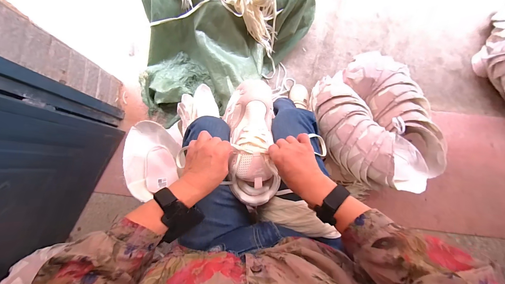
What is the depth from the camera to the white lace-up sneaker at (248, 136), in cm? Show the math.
Opposite edges: (245, 80), (257, 206)
Actual size parallel to the image plane ≈ 27.9 cm
Size in pixels = sqrt((257 - 245)^2 + (206 - 80)^2) = 127 px
Focal length ≈ 210 px
Distance = focal length * actual size / size in pixels = 210 * 27.9 / 127 = 46.1 cm
